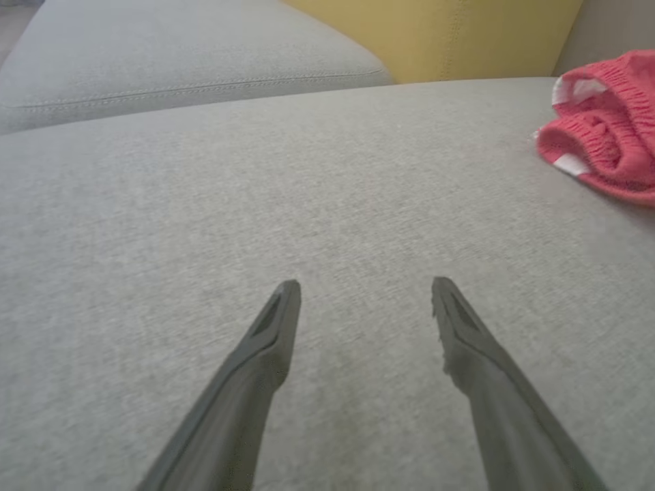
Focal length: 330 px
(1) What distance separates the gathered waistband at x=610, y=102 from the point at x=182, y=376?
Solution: 27.2 centimeters
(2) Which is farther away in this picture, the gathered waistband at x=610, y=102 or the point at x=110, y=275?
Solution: The gathered waistband at x=610, y=102
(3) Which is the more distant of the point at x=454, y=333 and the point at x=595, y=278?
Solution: The point at x=595, y=278
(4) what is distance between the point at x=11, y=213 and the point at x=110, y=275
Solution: 7.4 centimeters
